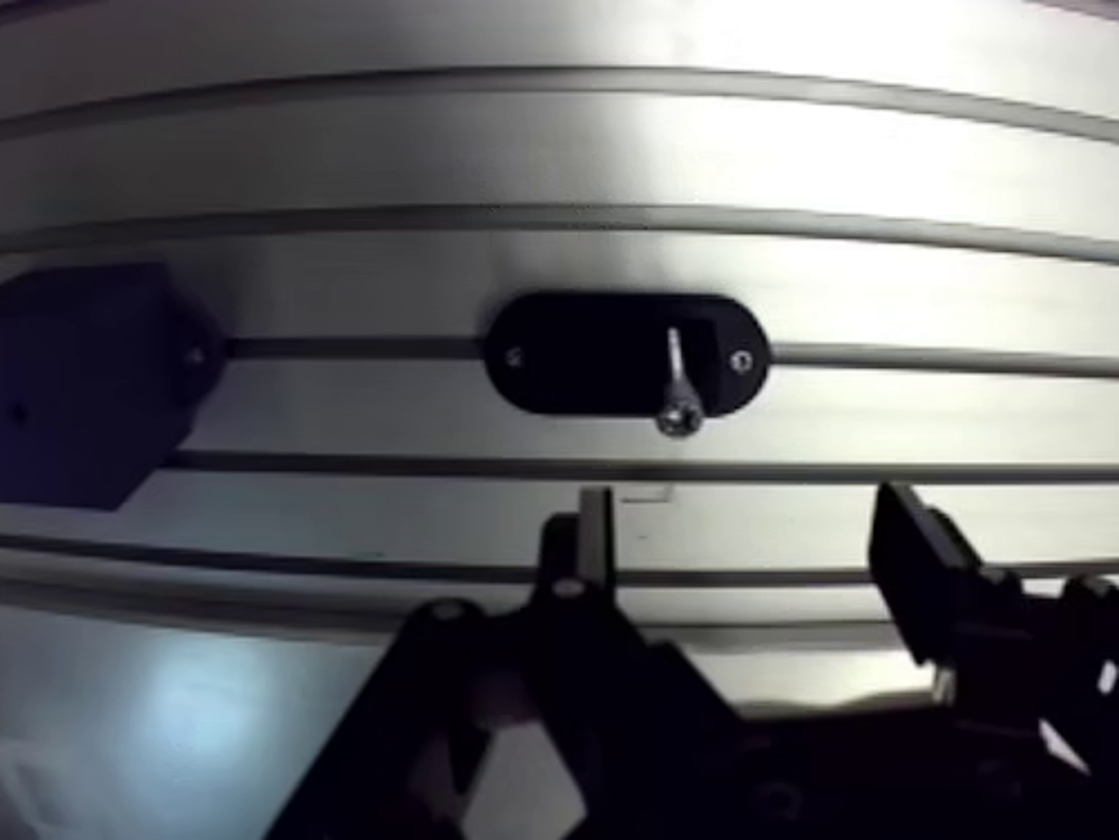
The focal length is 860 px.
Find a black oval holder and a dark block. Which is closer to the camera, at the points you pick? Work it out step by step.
Black oval holder: at (568, 354), depth ≈ 30.8 cm
Dark block: at (65, 380), depth ≈ 25.0 cm
Compare the depths: 25.0 < 30.8
Closer: dark block
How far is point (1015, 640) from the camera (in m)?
0.108
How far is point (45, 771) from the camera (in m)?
0.409
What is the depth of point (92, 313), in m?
0.250
